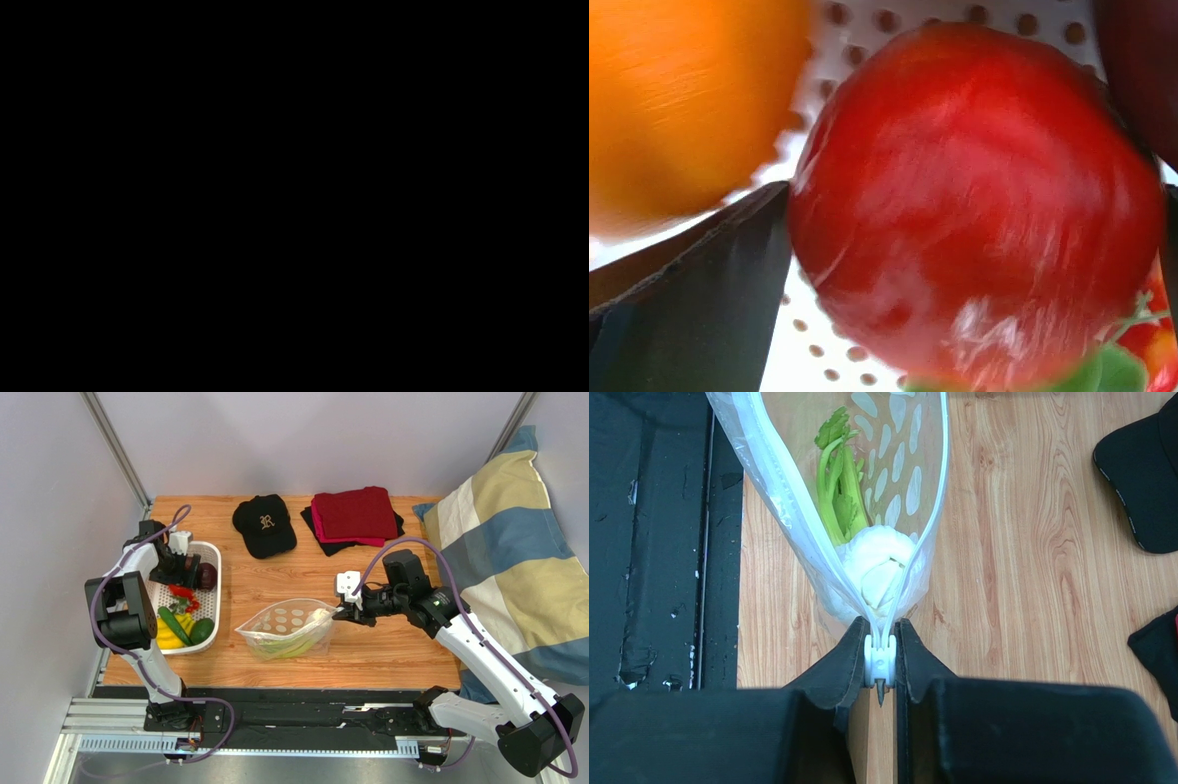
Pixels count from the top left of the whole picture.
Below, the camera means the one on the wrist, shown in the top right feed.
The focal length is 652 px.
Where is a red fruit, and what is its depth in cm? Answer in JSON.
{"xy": [969, 130], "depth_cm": 11.3}
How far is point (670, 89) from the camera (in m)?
0.102
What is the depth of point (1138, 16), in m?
0.103
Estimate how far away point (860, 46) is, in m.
0.162
